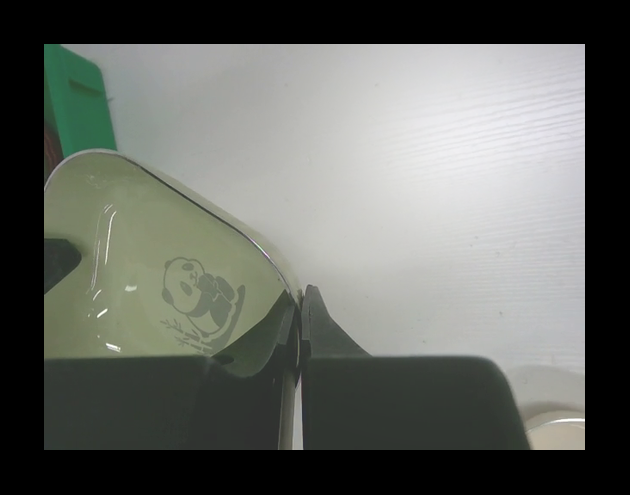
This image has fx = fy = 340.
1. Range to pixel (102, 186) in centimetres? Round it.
16cm
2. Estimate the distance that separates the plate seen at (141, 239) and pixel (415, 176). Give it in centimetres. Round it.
19cm
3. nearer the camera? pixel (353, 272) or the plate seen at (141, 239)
the plate seen at (141, 239)
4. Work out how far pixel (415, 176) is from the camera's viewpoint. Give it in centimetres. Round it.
26cm
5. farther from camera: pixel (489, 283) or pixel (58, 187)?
pixel (489, 283)
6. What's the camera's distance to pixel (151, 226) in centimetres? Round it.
17cm
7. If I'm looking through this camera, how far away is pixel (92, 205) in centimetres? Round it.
17cm
